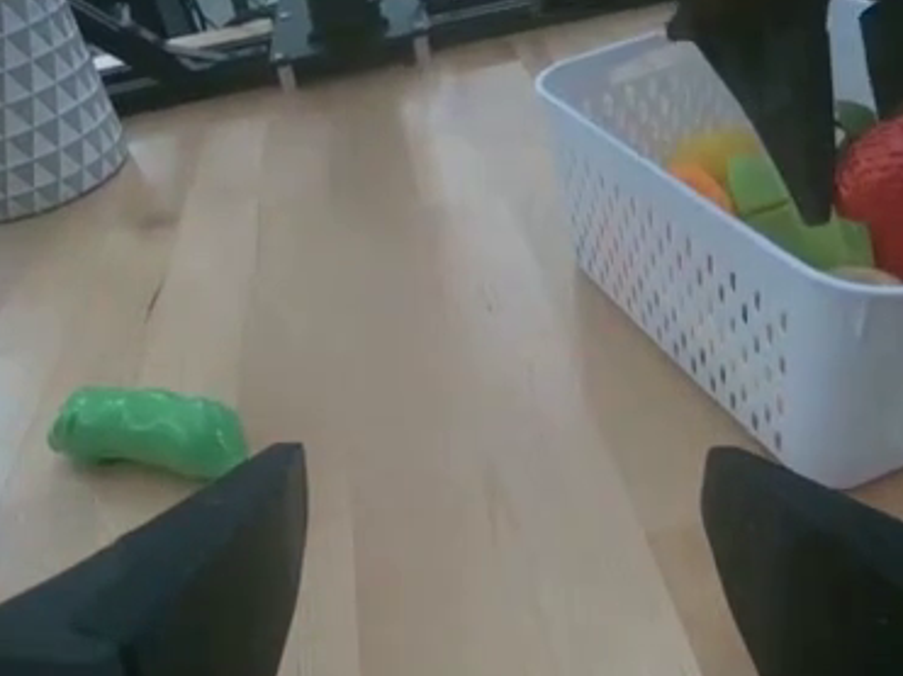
1. What's the distance to the tub at x=711, y=295 from the camera position? Round it. Reply in plain English.
Its depth is about 0.26m.
2. Left of the end effector or right of it, where's the tub at x=711, y=295? Reply in plain English.
Right!
